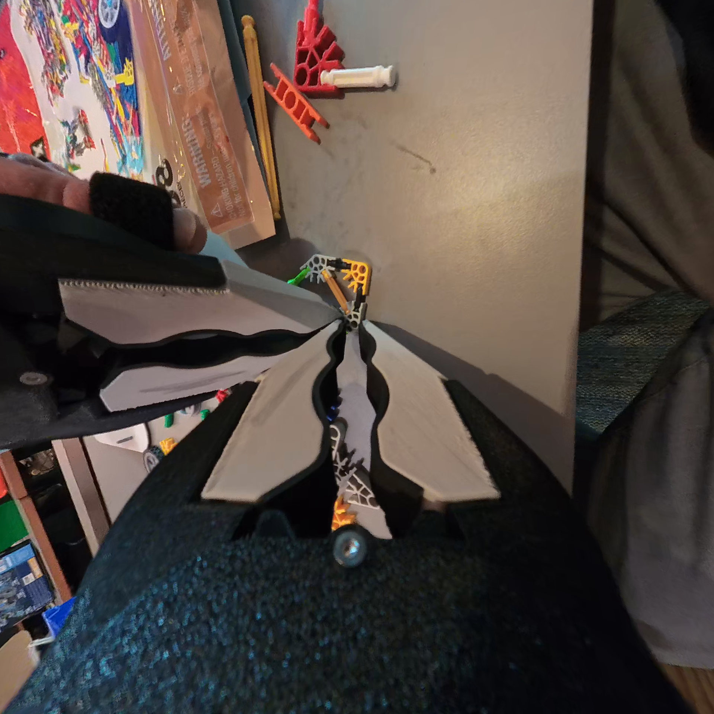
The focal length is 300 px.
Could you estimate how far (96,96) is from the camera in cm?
20.9

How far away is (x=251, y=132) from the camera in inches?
5.94

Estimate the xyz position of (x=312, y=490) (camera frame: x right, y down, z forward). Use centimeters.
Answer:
(-1.0, 3.1, 7.0)

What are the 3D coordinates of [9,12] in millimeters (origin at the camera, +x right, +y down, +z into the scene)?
(-283, -281, 244)

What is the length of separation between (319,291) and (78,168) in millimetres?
252

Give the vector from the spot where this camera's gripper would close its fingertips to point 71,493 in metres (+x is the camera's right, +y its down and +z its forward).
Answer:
(-0.524, 0.266, 0.399)

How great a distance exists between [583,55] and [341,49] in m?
0.089

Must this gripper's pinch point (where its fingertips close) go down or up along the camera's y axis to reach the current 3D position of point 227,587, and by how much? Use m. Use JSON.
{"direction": "down", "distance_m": 0.051}

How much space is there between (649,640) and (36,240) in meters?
0.419

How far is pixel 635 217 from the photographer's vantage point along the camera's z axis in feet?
0.554

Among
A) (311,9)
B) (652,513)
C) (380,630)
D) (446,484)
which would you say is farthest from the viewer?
(652,513)

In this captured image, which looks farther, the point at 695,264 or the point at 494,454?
the point at 695,264

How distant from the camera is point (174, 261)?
9.0 centimetres

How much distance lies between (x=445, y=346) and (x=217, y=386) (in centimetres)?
10.5

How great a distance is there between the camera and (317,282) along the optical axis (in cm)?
15.9

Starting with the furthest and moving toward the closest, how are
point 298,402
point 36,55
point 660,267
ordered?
1. point 36,55
2. point 660,267
3. point 298,402

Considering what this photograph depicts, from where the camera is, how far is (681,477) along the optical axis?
19.5 cm

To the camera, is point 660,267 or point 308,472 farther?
point 660,267

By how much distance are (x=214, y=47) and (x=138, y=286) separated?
0.440 feet

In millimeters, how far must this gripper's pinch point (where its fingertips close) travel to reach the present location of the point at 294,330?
33

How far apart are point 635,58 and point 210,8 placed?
20.0 cm

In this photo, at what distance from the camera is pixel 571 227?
0.336 feet

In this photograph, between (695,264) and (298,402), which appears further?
(695,264)

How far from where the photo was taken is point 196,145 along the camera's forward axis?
158 millimetres

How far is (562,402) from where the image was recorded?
11.7cm

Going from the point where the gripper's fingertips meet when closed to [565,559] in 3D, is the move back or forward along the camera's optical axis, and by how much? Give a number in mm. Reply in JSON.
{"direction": "back", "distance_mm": 98}

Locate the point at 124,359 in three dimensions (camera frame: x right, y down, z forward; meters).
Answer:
(-0.084, 0.001, 0.108)
